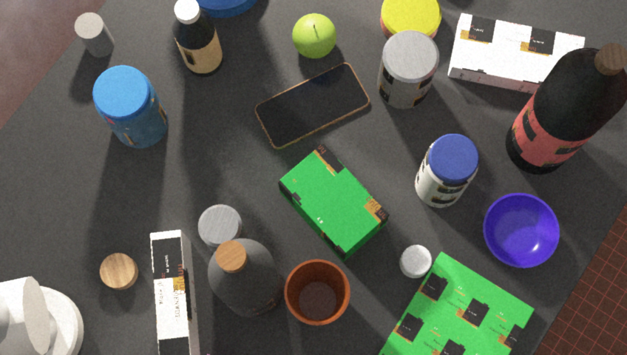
What distance separates the jar located at (446, 170) from the box located at (333, 202)?
=> ~15.8 cm
Estimate the true distance between the spot at (118, 13) and the cylinder located at (415, 261).
=> About 56.0 cm apart.
is the jar located at (446, 170) further away than 200 cm from cam
Write 1 for yes and 0 for no.
=> 0
Depth of the spot at (324, 148) from the viewer?
=> I'd estimate 107.9 cm.
Compute the depth of the box located at (333, 202) in camera coordinates.
=> Approximately 106.1 cm.
Which sits further from the lens, the spot at (298, 11) or the spot at (547, 353)?
=> Looks like the spot at (547, 353).
